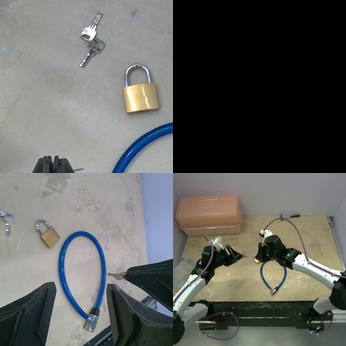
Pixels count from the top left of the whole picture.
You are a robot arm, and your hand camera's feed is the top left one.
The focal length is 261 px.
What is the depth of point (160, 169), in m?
0.296
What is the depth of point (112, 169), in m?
0.314
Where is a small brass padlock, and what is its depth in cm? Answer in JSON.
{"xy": [141, 95], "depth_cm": 29.7}
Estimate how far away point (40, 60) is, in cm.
35.9
